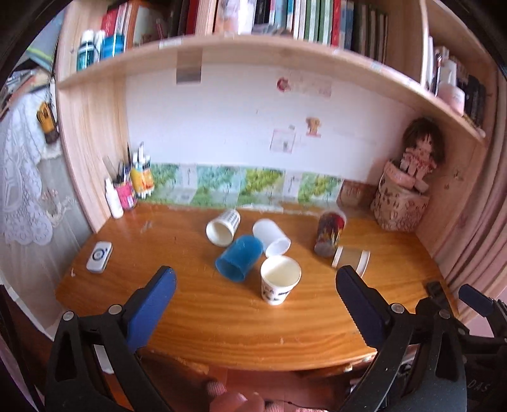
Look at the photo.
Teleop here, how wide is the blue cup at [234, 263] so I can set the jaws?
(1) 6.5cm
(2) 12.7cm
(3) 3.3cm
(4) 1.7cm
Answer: 1
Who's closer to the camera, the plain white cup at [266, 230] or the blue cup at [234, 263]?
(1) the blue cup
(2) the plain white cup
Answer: 1
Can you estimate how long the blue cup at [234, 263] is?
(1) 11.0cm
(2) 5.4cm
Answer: 1
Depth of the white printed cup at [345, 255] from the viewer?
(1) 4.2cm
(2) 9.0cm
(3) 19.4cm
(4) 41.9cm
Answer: 4
